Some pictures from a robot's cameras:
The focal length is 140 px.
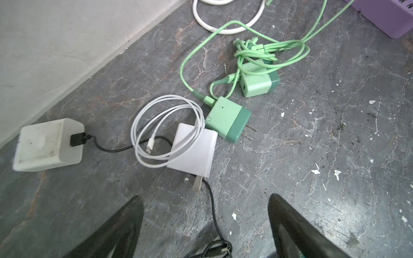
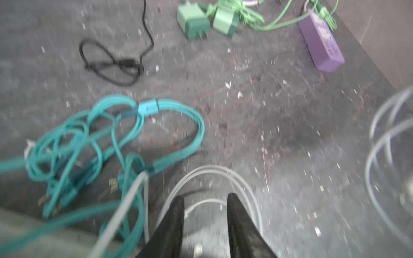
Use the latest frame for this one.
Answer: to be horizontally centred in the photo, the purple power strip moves left.
